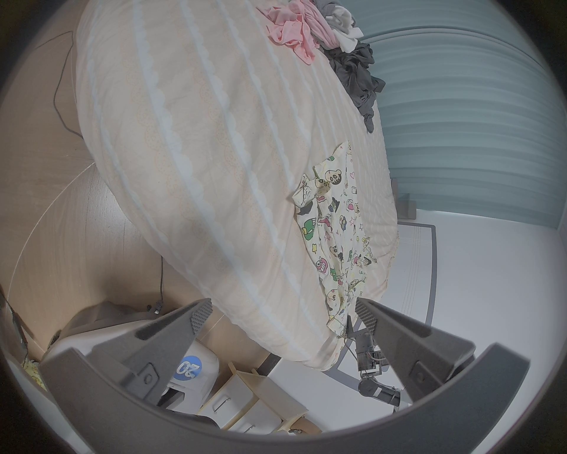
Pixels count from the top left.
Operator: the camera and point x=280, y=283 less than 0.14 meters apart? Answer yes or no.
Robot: No.
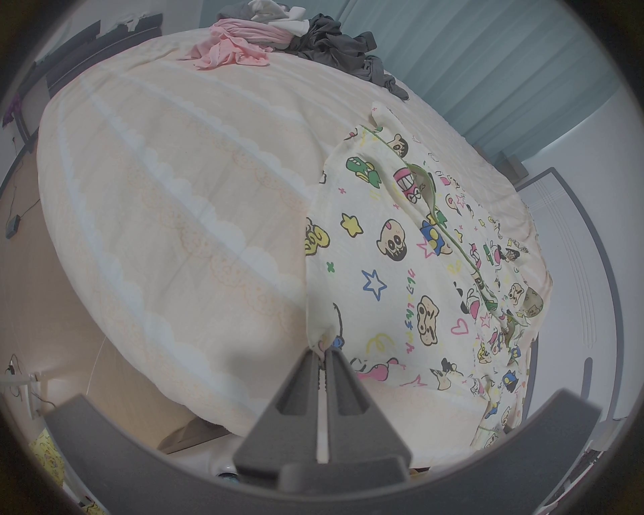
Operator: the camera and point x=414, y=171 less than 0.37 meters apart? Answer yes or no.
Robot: Yes.
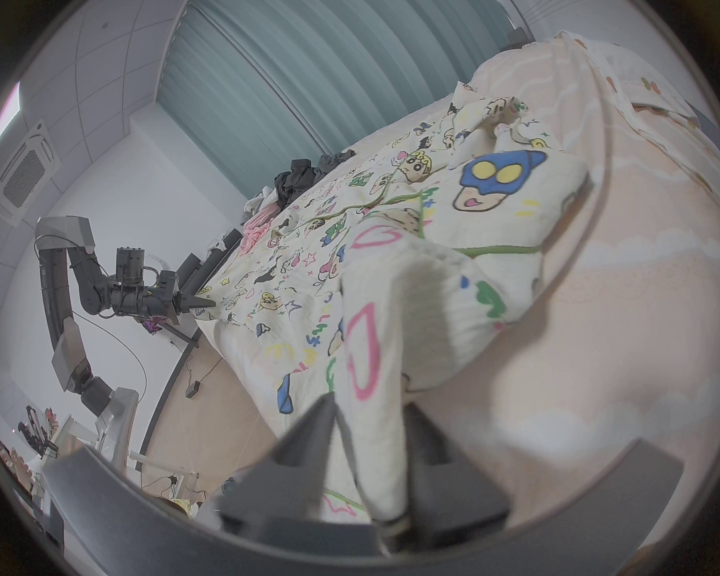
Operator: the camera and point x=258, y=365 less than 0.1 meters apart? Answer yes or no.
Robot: No.
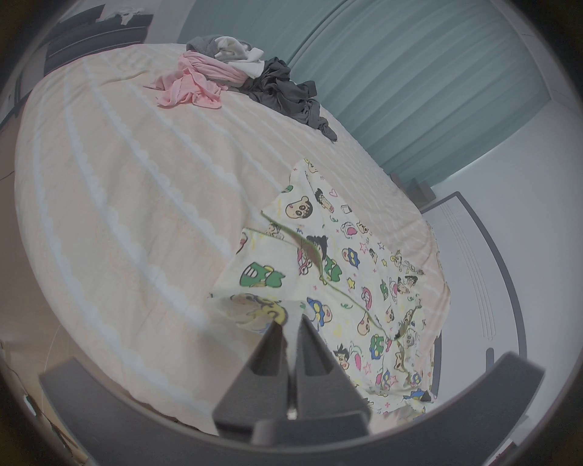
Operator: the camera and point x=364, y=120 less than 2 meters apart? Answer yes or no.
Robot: Yes.
